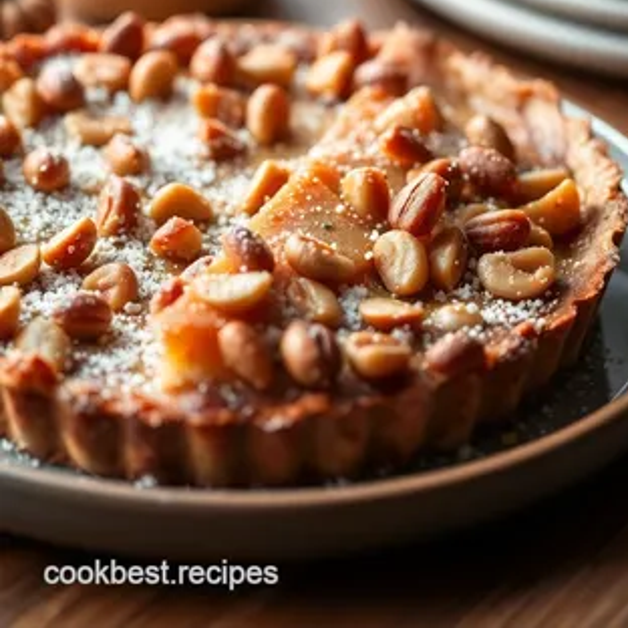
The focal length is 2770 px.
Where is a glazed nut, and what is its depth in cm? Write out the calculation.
Position in the image: (234, 292)
Edges: (192, 288), (270, 290)
Apparent size = √((270 - 192)² + (290 - 288)²) = 78 px
True size ≈ 2.1 cm
Depth = focal length · true size / apparent size = 2770 · 2.1 / 78 = 74.6 cm
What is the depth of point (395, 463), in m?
0.75
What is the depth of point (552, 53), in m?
0.99
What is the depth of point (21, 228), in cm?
81.0
